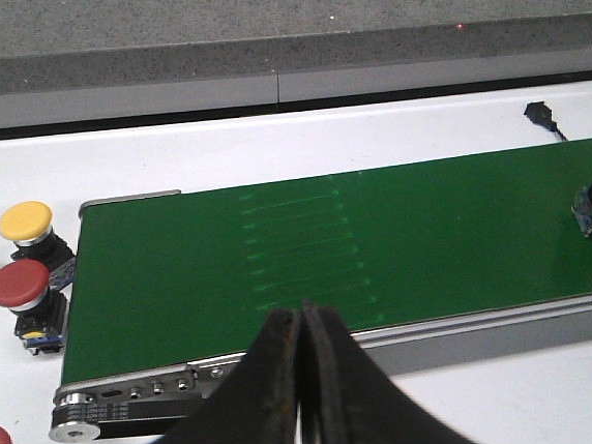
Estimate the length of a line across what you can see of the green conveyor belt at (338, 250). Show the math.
Actual span ≈ 36.8 cm
Edge pixels: (73, 296), (569, 210)
Span in the image = √((569 − 73)² + (296 − 210)²) = 503 px
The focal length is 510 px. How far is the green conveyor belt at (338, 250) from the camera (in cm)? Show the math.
Depth = focal length × actual span ÷ span in the image = 510 × 36.8 ÷ 503 = 37.3 cm
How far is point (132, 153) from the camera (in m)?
0.546
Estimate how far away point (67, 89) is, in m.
0.535
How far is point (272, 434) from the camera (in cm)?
6.8
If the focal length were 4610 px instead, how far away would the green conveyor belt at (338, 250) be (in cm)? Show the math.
Depth = focal length × actual span ÷ span in the image = 4610 × 36.8 ÷ 503 = 337.3 cm
